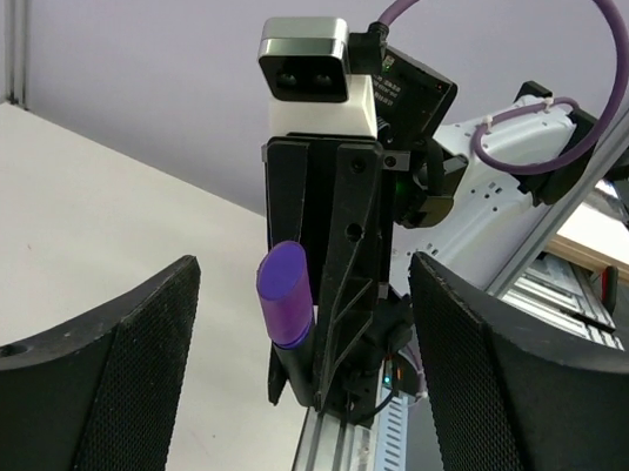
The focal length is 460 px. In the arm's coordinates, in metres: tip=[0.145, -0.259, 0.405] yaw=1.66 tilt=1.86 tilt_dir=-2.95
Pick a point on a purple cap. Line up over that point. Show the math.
Purple cap: at (285, 293)
Spot straight below the gripper: (285, 302)
Gap right in the image ~ -0.001 m
Gap up in the image ~ 0.003 m
Image right, in the arm's axes = (cos(yaw), sin(yaw)) = (cos(1.66), sin(1.66)) = (-0.089, 0.996)
Image up, in the arm's axes = (-sin(yaw), cos(yaw)) = (-0.996, -0.089)
Move = gap right * image right + gap up * image up = -0.001 * (-0.089, 0.996) + 0.003 * (-0.996, -0.089) = (-0.003, -0.001) m
New position = tip + move = (0.145, -0.259) + (-0.003, -0.001) = (0.142, -0.260) m
Length of the move = sqrt((-0.003)**2 + (-0.001)**2) = 0.003 m
Lined up before moving (within 0.02 m)? 0.003 < 0.02, so yes
